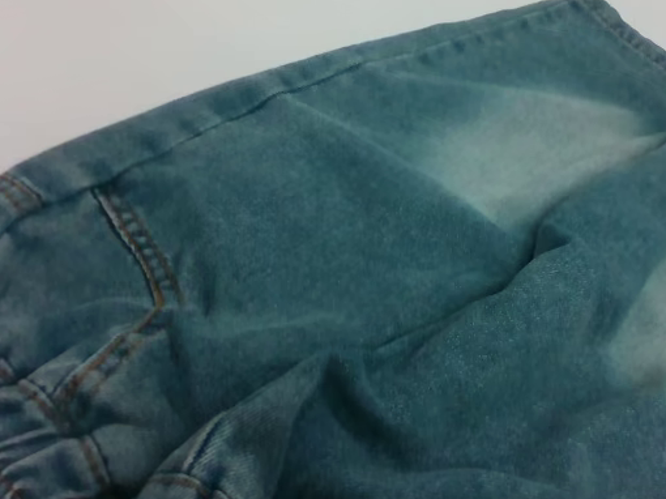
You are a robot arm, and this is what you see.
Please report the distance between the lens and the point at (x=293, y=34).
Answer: about 42.3 centimetres
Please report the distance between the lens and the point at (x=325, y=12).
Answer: about 44.5 centimetres
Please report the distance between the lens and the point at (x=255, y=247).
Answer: about 31.0 centimetres
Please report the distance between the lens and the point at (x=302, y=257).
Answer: about 31.2 centimetres
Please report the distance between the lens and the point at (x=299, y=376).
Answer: about 25.3 centimetres
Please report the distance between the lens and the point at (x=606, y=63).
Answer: about 49.3 centimetres
